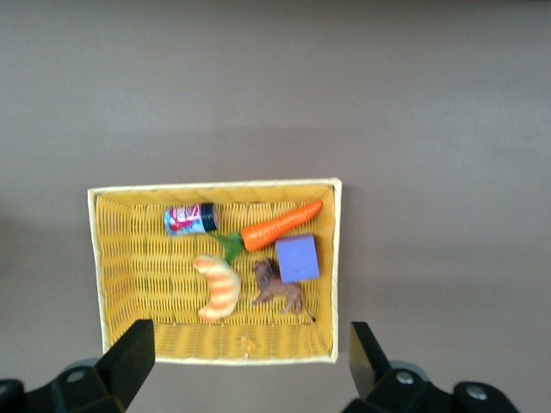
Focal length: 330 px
remaining TCP advance to the carrot near (259, 236) (cm): 36
